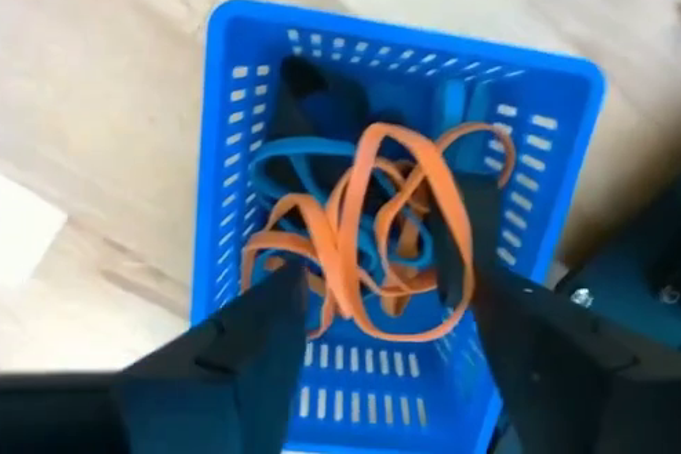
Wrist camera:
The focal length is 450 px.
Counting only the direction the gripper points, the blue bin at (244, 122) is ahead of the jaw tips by 2.2 in.
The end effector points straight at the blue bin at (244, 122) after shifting 1.8 in to the left and 1.1 in up.
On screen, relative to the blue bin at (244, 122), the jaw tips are lower.
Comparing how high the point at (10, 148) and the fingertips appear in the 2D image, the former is higher.
